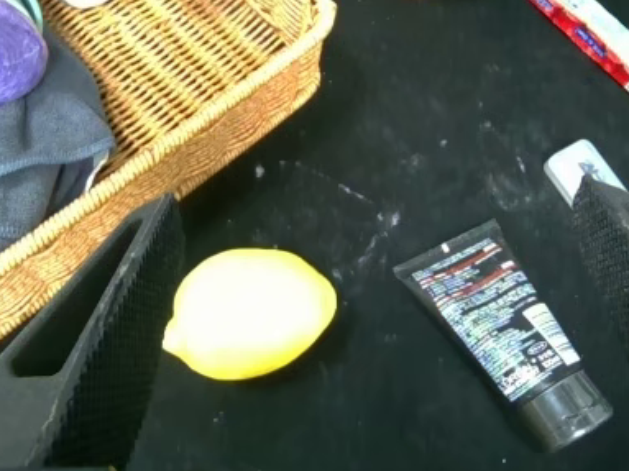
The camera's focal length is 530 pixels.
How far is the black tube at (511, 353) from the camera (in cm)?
28.9
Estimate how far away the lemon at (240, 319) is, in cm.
25.6
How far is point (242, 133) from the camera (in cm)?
31.8
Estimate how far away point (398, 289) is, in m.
0.323
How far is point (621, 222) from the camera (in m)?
0.102
